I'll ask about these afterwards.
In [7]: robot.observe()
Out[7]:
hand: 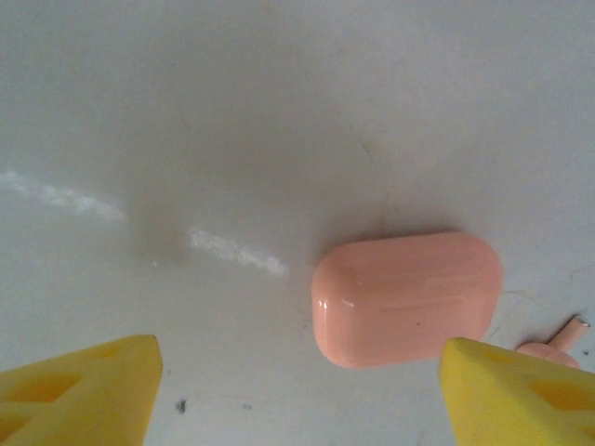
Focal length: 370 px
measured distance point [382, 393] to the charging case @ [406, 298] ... 6.9 centimetres
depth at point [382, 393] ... 15.5 centimetres
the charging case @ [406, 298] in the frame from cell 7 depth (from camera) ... 10.8 centimetres
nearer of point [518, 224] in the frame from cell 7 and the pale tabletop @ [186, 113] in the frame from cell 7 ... the pale tabletop @ [186, 113] in the frame from cell 7
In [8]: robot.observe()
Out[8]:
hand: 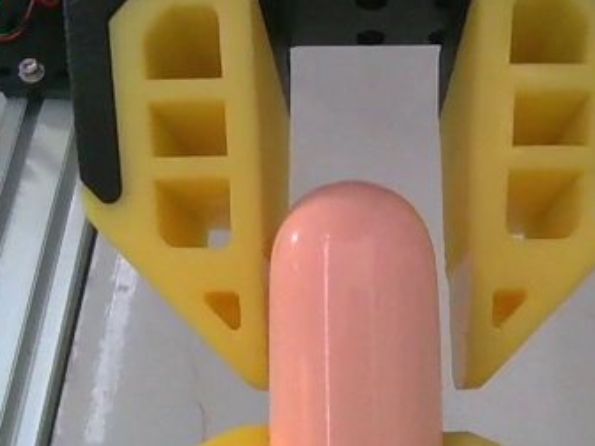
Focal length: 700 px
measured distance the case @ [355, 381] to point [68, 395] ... 28.1 centimetres
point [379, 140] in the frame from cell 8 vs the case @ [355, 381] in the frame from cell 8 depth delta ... 30.3 centimetres
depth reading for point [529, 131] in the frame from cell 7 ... 11.1 centimetres
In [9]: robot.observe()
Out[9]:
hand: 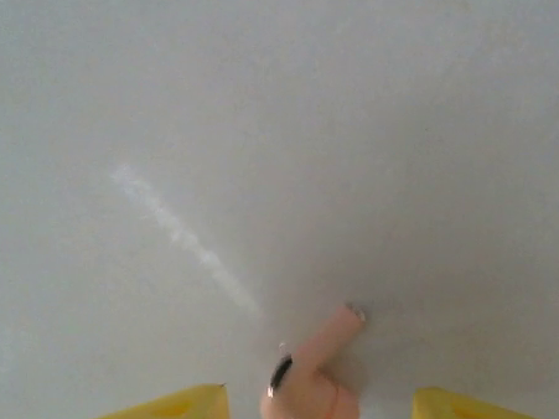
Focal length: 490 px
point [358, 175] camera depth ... 10.4 centimetres
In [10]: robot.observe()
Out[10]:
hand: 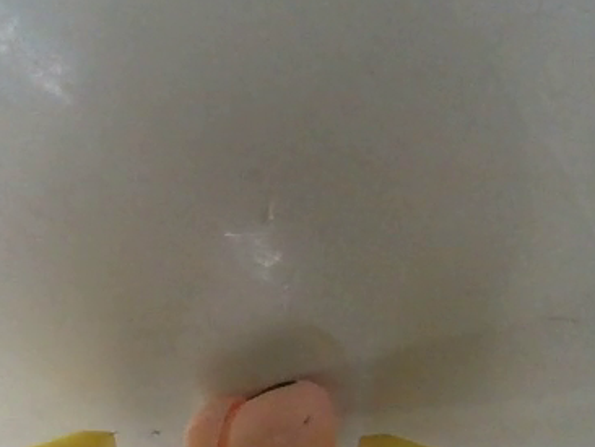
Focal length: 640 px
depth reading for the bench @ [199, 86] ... 7.0 centimetres
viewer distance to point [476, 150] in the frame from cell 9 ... 9.6 centimetres
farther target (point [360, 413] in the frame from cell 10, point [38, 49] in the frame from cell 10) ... point [360, 413] in the frame from cell 10
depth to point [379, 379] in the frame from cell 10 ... 9.4 centimetres
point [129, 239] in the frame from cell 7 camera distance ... 10.9 centimetres
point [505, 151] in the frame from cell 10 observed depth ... 7.4 centimetres
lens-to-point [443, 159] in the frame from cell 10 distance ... 7.5 centimetres
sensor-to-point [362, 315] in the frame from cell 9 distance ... 10.8 centimetres
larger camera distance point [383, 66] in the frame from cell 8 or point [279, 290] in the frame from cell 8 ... point [383, 66] in the frame from cell 8
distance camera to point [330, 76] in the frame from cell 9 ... 10.3 centimetres
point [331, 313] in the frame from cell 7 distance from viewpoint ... 11.0 centimetres
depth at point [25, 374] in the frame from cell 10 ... 9.5 centimetres
